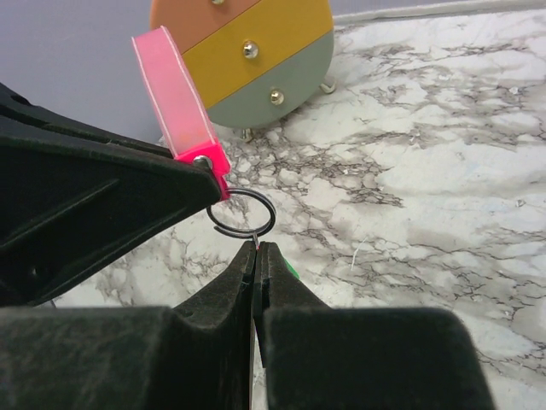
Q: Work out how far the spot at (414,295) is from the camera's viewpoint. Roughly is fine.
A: 0.30 m
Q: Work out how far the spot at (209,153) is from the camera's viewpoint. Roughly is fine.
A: 0.13 m
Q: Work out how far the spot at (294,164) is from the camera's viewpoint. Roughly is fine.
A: 0.48 m
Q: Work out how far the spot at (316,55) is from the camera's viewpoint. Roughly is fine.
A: 0.46 m
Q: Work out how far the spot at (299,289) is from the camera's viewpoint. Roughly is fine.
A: 0.09 m
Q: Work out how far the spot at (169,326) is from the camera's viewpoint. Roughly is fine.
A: 0.03 m
